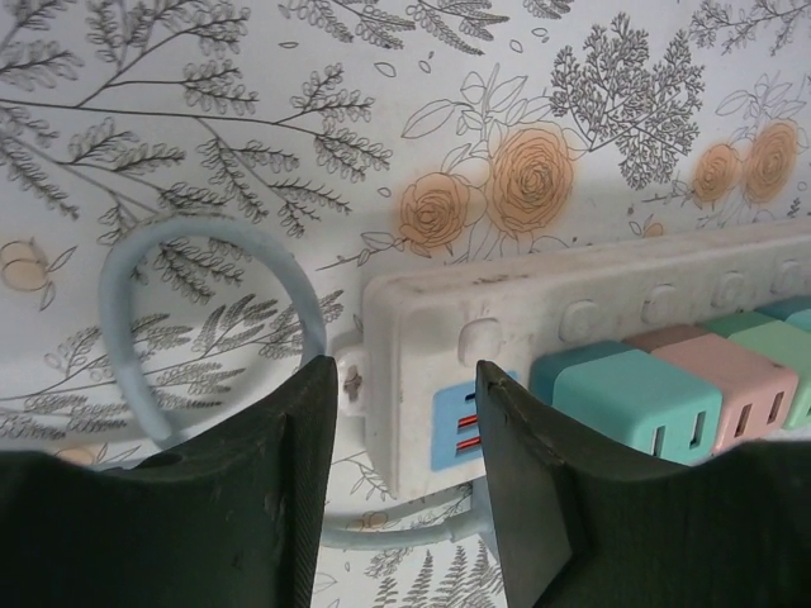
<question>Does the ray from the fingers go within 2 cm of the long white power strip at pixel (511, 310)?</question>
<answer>nope</answer>
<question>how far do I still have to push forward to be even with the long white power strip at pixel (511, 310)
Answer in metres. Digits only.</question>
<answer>0.022</answer>
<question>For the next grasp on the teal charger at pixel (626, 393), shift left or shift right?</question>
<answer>right</answer>
